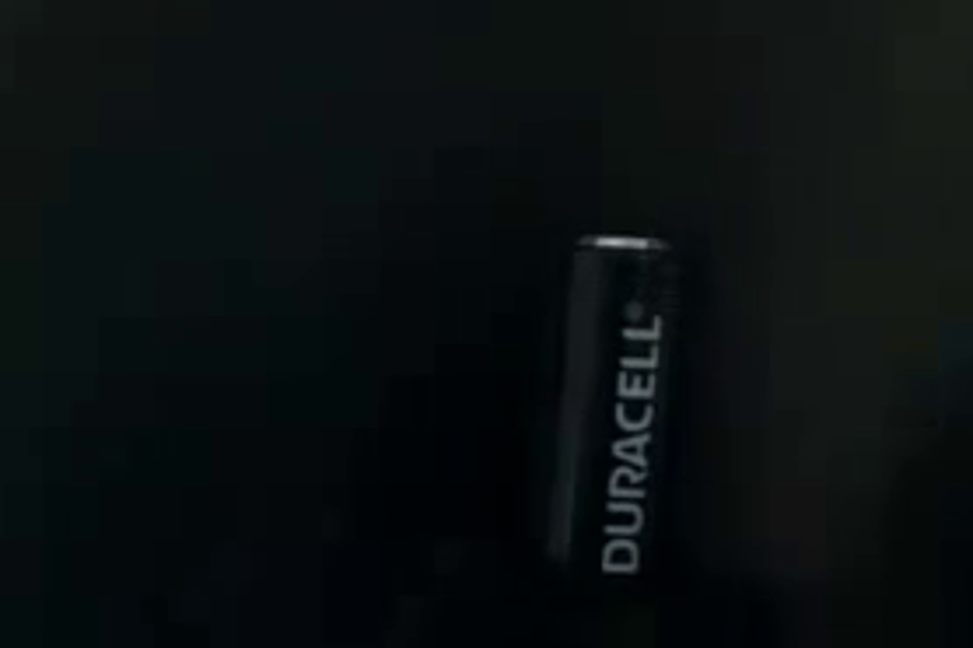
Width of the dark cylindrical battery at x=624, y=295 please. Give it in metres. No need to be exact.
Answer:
Close to 0.01 metres.
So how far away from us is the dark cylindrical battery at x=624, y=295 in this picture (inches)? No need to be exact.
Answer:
4 inches from the camera.
